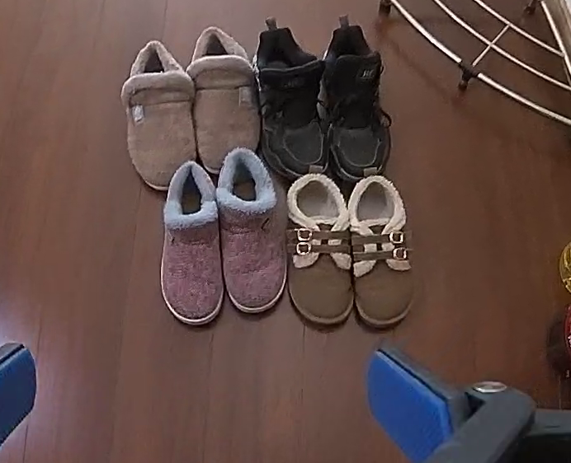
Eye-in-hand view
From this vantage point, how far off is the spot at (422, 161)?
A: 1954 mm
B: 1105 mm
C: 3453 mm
B
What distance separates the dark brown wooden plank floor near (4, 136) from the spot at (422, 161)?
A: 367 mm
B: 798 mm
B
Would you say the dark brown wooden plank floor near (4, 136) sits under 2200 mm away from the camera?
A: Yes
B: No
A
